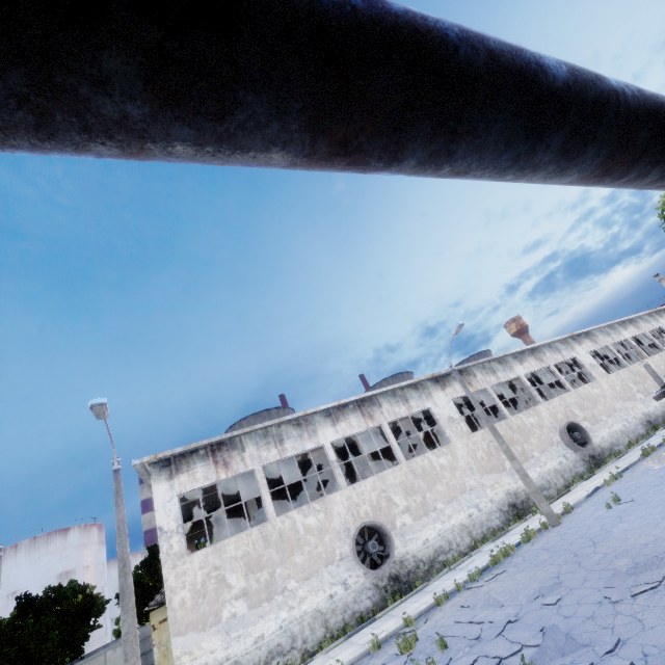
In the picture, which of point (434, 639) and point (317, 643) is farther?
point (317, 643)

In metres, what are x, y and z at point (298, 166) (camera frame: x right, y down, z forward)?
(-0.13, -0.65, 1.31)

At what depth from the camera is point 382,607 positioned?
15.4m

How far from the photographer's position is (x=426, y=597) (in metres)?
14.2

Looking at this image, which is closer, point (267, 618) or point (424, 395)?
point (267, 618)

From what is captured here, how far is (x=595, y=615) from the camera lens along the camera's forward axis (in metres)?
7.42

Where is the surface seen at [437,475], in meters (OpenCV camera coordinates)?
(6.35, 8.61, 20.03)

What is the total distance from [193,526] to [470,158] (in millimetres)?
36668

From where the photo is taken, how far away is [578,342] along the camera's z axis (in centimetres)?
3228

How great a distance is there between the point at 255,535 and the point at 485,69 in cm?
1838

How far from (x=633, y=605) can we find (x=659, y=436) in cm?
2501

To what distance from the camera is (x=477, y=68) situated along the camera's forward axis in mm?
1284

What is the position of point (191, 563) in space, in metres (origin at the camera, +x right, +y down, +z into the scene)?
(-6.12, 10.04, 14.45)

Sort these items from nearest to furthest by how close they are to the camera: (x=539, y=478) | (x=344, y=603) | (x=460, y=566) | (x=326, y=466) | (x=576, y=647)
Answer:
(x=576, y=647)
(x=344, y=603)
(x=460, y=566)
(x=539, y=478)
(x=326, y=466)

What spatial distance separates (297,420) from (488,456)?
12.8 meters

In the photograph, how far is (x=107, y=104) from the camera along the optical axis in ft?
2.83

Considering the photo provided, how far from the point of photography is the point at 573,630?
7.30m

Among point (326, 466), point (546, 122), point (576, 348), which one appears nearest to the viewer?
point (546, 122)

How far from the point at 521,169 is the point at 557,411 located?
98.9ft

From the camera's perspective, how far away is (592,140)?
5.80ft

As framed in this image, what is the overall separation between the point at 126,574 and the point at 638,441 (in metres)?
33.5

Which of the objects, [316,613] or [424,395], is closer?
[316,613]

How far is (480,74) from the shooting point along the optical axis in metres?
1.29
